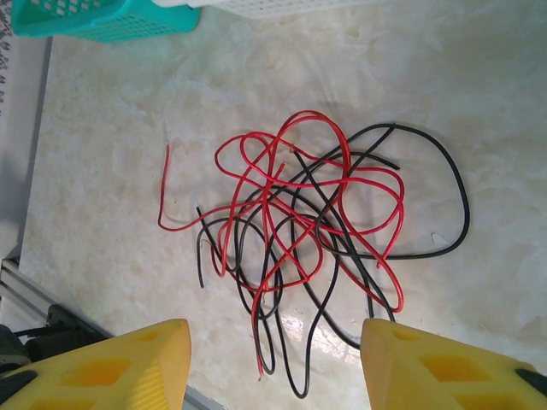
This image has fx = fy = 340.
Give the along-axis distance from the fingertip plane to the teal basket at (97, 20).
About 29.4 cm
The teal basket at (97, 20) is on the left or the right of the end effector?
Left
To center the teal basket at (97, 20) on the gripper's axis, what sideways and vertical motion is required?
Left 16.6 cm; up 9.6 cm
